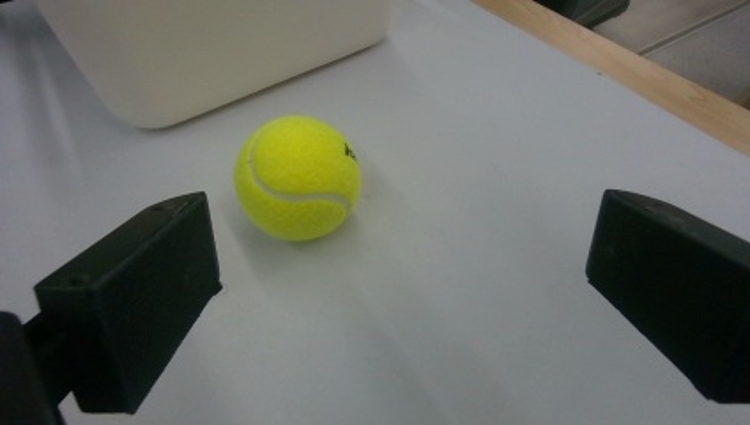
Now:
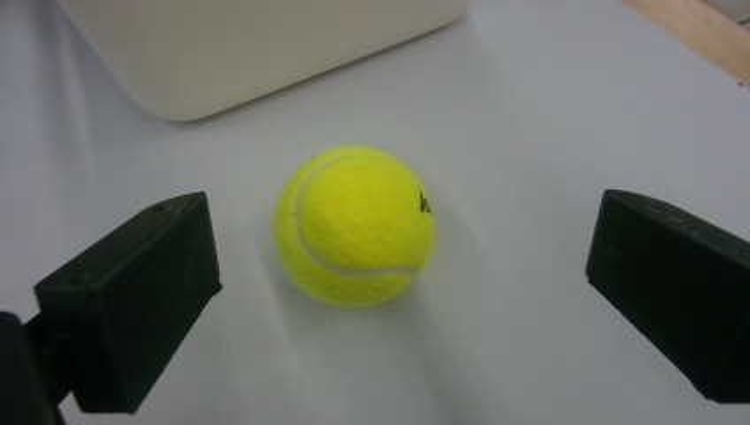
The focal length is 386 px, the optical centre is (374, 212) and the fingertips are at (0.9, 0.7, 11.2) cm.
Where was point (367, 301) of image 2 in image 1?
[314, 232]
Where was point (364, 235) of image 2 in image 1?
[302, 167]
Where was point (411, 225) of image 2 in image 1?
[338, 162]
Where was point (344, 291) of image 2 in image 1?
[291, 215]
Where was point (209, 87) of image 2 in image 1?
[177, 96]
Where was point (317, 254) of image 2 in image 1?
[268, 186]
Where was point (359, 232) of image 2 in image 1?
[298, 165]
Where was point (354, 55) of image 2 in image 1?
[297, 71]
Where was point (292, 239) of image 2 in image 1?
[250, 180]
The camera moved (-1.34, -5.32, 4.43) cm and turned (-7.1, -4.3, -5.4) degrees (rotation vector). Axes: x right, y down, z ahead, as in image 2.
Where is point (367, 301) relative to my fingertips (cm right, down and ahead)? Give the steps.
Same point in image 1: (314, 232)
Lens distortion: small
Corrected for the turn = (314, 232) rotated by (7.1, 4.3, 5.4) degrees = (344, 180)
Parallax in y = 180 - 301 = -121 px
Pixels from centre = 180 - 212 = -32 px
Depth = (focal length * move down - pixels from centre * move ahead) / parallax = (386 * (-5.32) - (-32) * 4.43) / (-121) = (-2053.52 - (-141.76)) / (-121) = -1911.76 / (-121) = 15.8 cm
Right of the camera = (x - centre x) * depth / focal length = (367 - 374) * 15.8 / 386 = -0.3 cm
Down from the camera = (y - centre y) * depth / focal length = (301 - 212) * 15.8 / 386 = 3.6 cm
From the fingertips = (right, down, depth) - fingertips = (-0.3, 3.6, 15.8) - (0.9, 0.7, 11.2) = (-1.2, 2.9, 4.6) cm
Between the fingers? no
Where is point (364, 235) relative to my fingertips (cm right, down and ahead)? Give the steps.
Same point in image 1: (302, 167)
Lens distortion: small
Corrected for the turn = (302, 167) rotated by (7.1, 4.3, 5.4) degrees = (337, 113)
Parallax in y = 113 - 235 = -122 px
Pixels from centre = 113 - 212 = -99 px
Depth = (focal length * move down - pixels from centre * move ahead) / parallax = (386 * (-5.32) - (-99) * 4.43) / (-122) = (-2053.52 - (-438.57)) / (-122) = -1614.95 / (-122) = 13.2 cm
Right of the camera = (x - centre x) * depth / focal length = (364 - 374) * 13.2 / 386 = -0.3 cm
Down from the camera = (y - centre y) * depth / focal length = (235 - 212) * 13.2 / 386 = 0.8 cm
From the fingertips = (right, down, depth) - fingertips = (-0.3, 0.8, 13.2) - (0.9, 0.7, 11.2) = (-1.2, 0.1, 2.0) cm
Between the fingers? no
